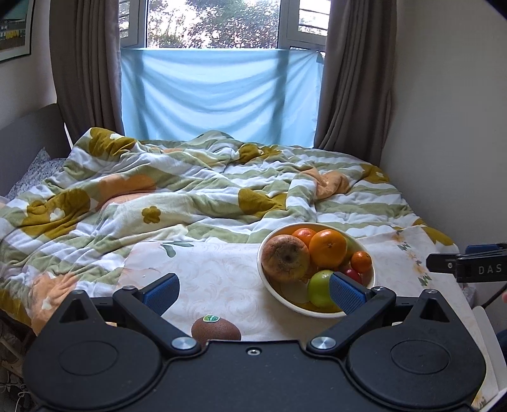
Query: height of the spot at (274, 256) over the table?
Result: 2.4in
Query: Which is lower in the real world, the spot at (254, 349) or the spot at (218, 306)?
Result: the spot at (218, 306)
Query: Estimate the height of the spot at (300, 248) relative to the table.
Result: 2.7in
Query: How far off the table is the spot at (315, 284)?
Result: 1.8in
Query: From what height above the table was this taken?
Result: 11.8in
